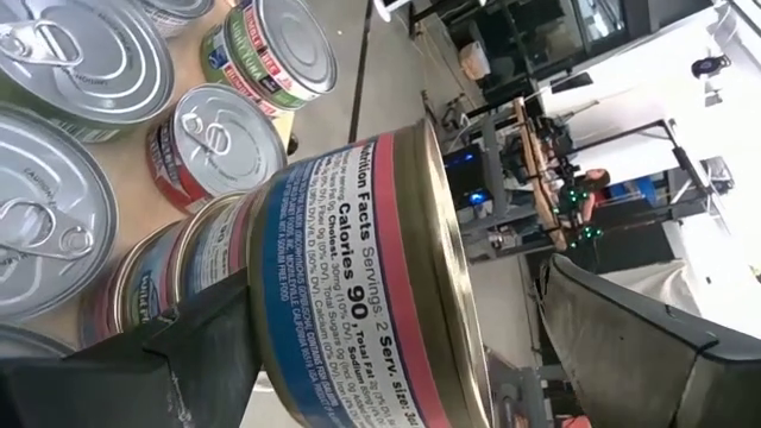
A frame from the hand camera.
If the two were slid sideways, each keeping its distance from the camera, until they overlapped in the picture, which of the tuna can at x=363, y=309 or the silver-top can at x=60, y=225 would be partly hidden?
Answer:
the silver-top can
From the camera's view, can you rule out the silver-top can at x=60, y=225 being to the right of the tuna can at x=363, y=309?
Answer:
yes
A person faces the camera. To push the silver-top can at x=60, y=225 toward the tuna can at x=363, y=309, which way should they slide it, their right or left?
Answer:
left
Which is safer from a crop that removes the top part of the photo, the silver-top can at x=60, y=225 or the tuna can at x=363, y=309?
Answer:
the tuna can
